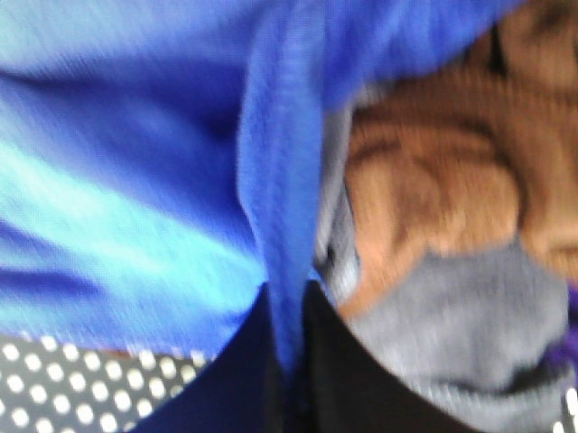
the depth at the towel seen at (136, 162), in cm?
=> 13.9 centimeters, roughly.
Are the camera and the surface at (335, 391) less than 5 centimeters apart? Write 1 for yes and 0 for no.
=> 0
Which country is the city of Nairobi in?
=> Nairobi is in Kenya.
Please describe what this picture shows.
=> A close-up, slightly blurry view shows blue fabric hanging down to a dark gripper at the bottom edge, with brown and grey soft items to the right and a dark surface with rows of white dots at the lower left.
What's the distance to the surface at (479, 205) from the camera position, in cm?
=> The surface at (479, 205) sits about 14.0 centimeters away.
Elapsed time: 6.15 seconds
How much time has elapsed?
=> The elapsed time is 6.15 seconds.
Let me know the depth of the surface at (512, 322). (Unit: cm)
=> Close to 15.4 centimeters.
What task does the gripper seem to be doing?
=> It seems to be picking up or handling a piece of blue cloth from a pile of fabric items.
